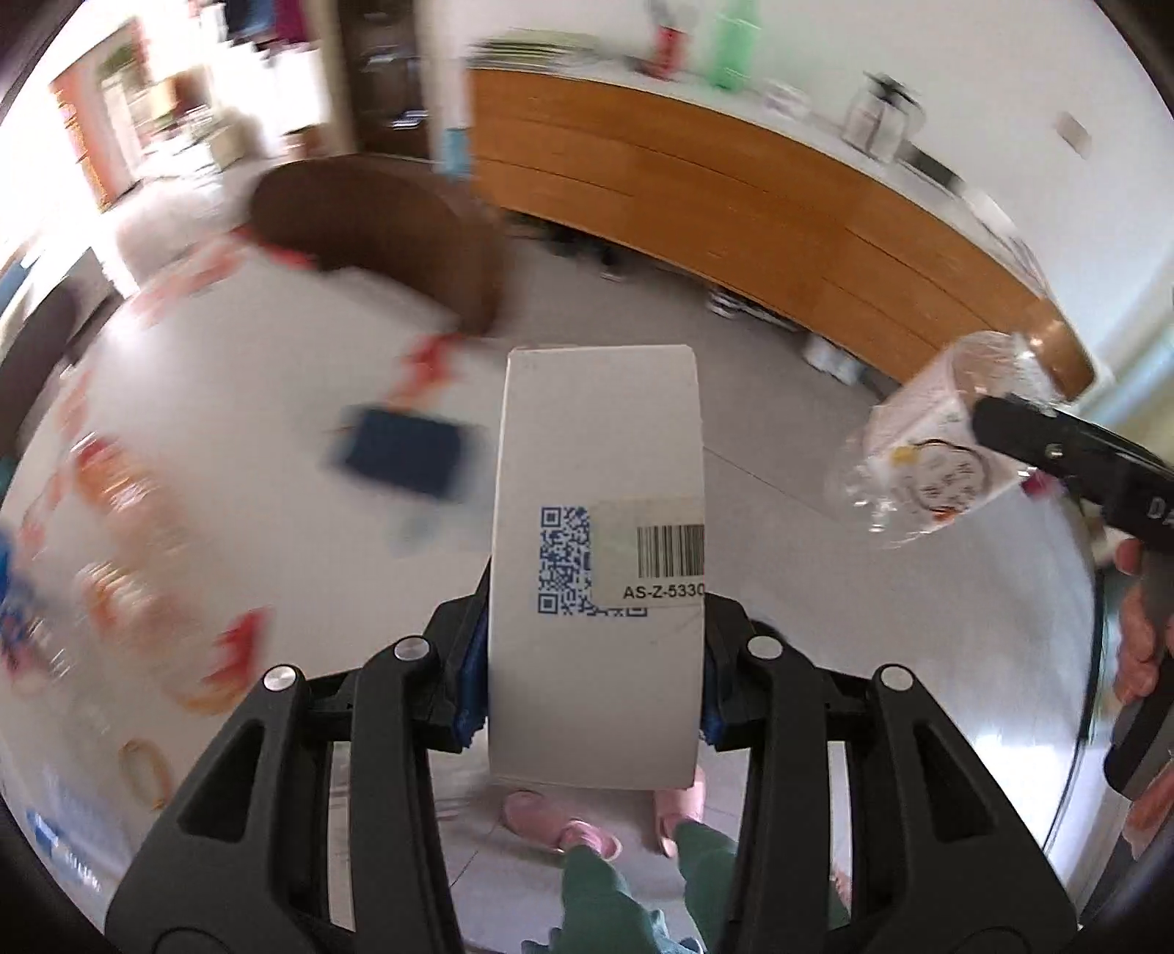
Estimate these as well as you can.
Prompt: will need to grip the white carton at x=599, y=529, how wide is it
Answer in cm.
Response: In reality, the white carton at x=599, y=529 is 4.1 cm wide.

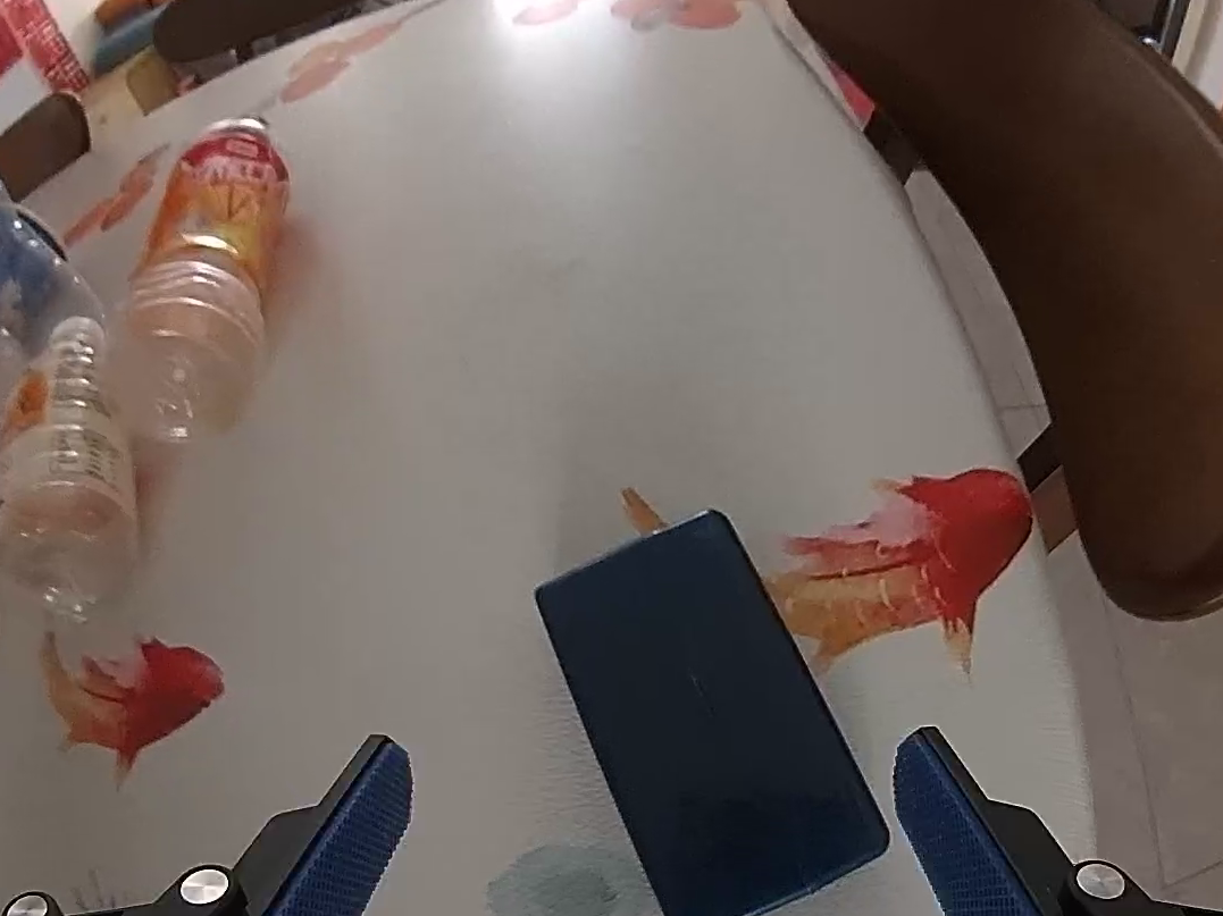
Prompt: will need to grip the dark blue box at x=712, y=716, how wide is it
Answer in cm.
Response: In reality, the dark blue box at x=712, y=716 is 5.2 cm wide.

